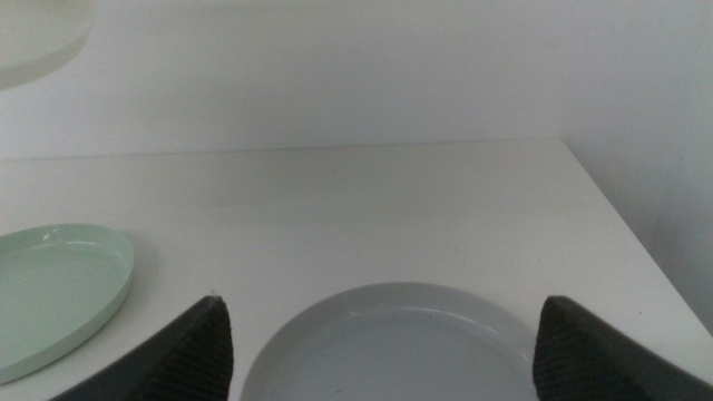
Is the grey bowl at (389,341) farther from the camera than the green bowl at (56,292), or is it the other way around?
the green bowl
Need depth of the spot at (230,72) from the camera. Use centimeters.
approximately 60.3 cm
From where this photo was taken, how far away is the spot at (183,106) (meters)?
approximately 0.625 m
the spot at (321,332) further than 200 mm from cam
yes
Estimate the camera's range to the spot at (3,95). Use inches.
approximately 24.4 in
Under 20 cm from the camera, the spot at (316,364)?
no
